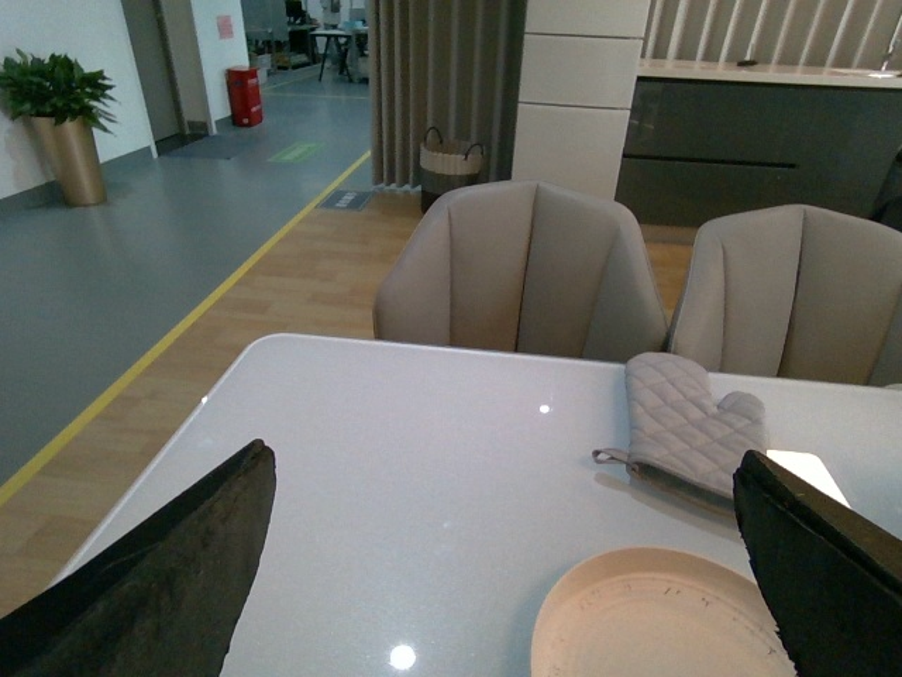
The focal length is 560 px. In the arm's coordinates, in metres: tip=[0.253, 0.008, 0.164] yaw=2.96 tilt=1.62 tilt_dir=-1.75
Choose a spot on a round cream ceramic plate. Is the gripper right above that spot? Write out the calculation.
Round cream ceramic plate: at (634, 612)
Where the gripper would land: below the picture
Offset right in the picture ≈ 0.146 m
Offset up in the picture ≈ 0.213 m
Picture right, in the arm's axes = (cos(yaw), sin(yaw)) = (cos(2.96), sin(2.96)) = (-0.984, 0.181)
Picture up, in the arm's axes = (-sin(yaw), cos(yaw)) = (-0.181, -0.984)
Move = offset right × picture right + offset up × picture up = 0.146 × (-0.984, 0.181) + 0.213 × (-0.181, -0.984) = (-0.182, -0.183) m
Goal = tip + move = (0.253, 0.008) + (-0.182, -0.183) = (0.071, -0.175) m
Length of the move = √((-0.182)² + (-0.183)²) = 0.258 m
Lined up (within 0.02 m)? 0.258 ≥ 0.02, so no
